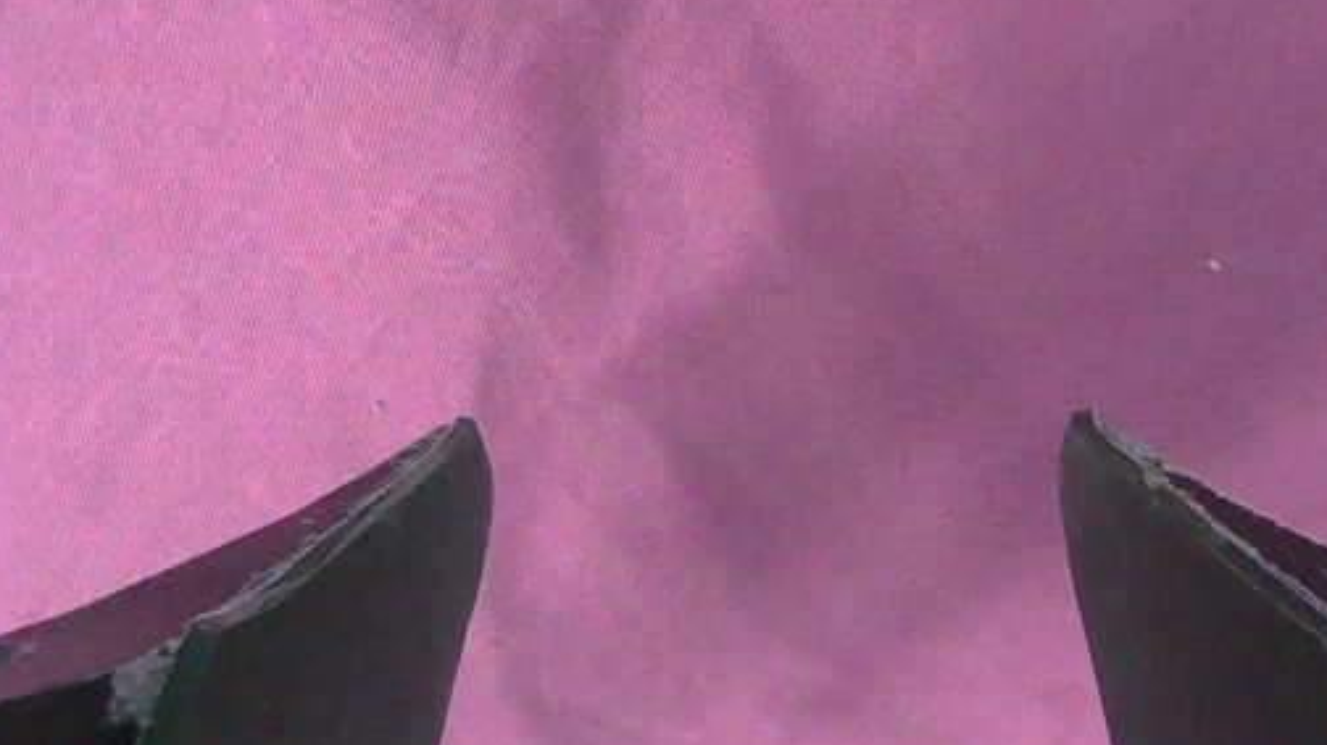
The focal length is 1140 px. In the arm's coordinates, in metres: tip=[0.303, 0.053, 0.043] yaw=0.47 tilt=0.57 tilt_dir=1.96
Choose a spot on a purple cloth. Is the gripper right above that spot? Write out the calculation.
Purple cloth: at (754, 85)
Spot straight below the gripper: (763, 358)
Error right in the image ≈ -0.001 m
Error up in the image ≈ 0.043 m
Image right, in the arm's axes = (cos(yaw), sin(yaw)) = (cos(0.47), sin(0.47)) = (0.892, 0.453)
Image up, in the arm's axes = (-sin(yaw), cos(yaw)) = (-0.453, 0.892)
Move = error right × image right + error up × image up = -0.001 × (0.892, 0.453) + 0.043 × (-0.453, 0.892) = (-0.020, 0.038) m
New position = tip + move = (0.303, 0.053) + (-0.020, 0.038) = (0.283, 0.091) m
Distance to move = √((-0.020)² + 0.038²) = 0.043 m
Lined up (within 0.02 m)? 0.043 ≥ 0.02, so no
